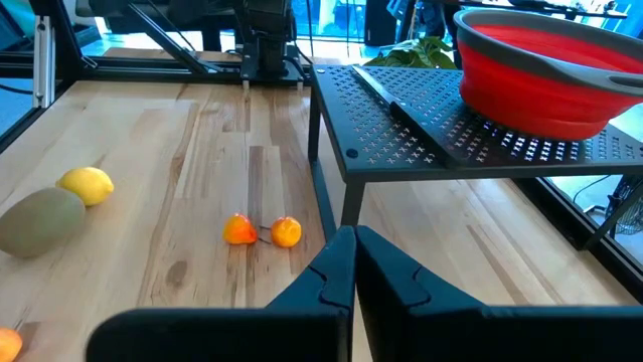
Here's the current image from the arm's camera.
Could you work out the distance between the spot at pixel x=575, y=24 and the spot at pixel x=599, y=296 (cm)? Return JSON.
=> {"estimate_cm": 30.3}
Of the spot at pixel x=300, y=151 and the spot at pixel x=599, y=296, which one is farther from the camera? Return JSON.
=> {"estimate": "spot at pixel x=300, y=151"}
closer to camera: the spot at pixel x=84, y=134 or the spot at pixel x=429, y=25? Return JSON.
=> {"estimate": "spot at pixel x=84, y=134"}
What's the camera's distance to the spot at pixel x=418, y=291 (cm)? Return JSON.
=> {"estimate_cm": 6.2}
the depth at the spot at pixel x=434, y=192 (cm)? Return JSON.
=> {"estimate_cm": 44.9}
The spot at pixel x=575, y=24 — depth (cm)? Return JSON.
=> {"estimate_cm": 36.4}
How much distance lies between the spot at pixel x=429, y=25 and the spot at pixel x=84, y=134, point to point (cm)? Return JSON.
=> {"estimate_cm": 250.8}
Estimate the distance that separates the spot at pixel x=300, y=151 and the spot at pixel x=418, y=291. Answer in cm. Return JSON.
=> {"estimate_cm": 44.3}
